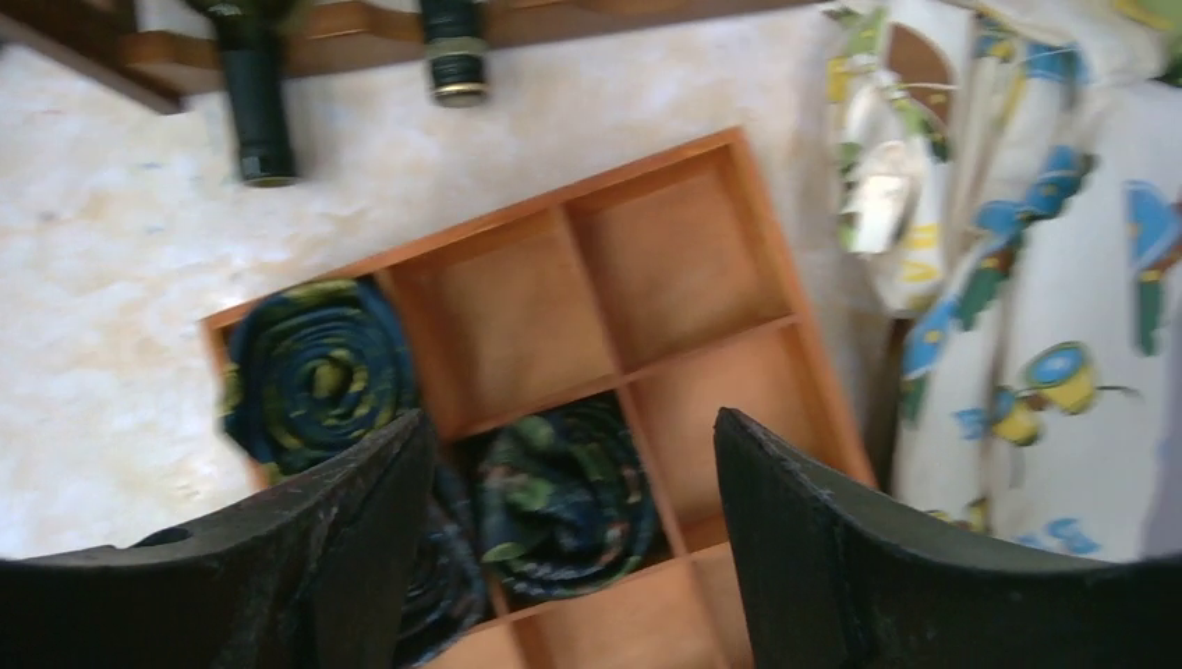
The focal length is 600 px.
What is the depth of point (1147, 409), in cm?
19.8
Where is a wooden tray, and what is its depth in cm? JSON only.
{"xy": [618, 286], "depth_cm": 31.0}
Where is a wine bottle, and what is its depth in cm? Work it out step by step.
Location: (453, 80)
Opposite edges: (425, 55), (487, 48)
Apparent size = sqrt((487 - 425)^2 + (55 - 48)^2) = 62 px
True size ≈ 2.9 cm
Depth = focal length * true size / apparent size = 600 * 2.9 / 62 = 28.1 cm
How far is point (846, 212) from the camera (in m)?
0.253
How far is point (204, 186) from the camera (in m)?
0.320
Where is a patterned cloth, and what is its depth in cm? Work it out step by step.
Location: (568, 523)
Opposite edges: (535, 416), (586, 593)
Apparent size = sqrt((586 - 535)^2 + (593 - 416)^2) = 184 px
True size ≈ 7.5 cm
Depth = focal length * true size / apparent size = 600 * 7.5 / 184 = 24.5 cm
